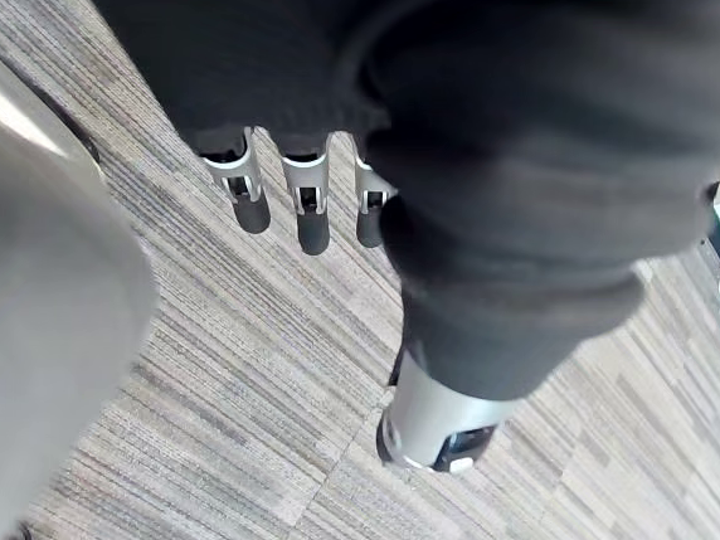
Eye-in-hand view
Q1. Estimate the camera's range to point 679,472. Use centimeters. Digits only.
A1. 87.1

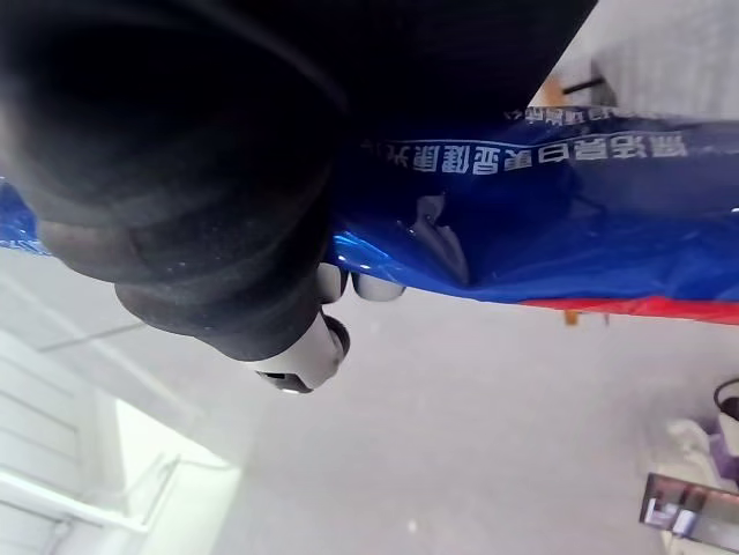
Q2. Estimate the camera's range to point 193,28. Use centimeters. Digits only.
A2. 4.2

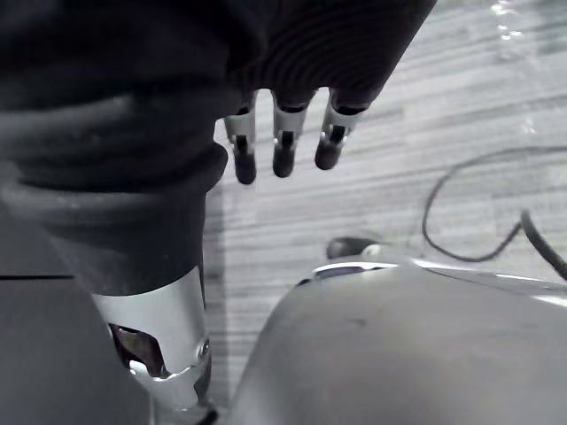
Q3. Estimate the camera's range to point 381,22. Use centimeters. Digits only.
A3. 6.9

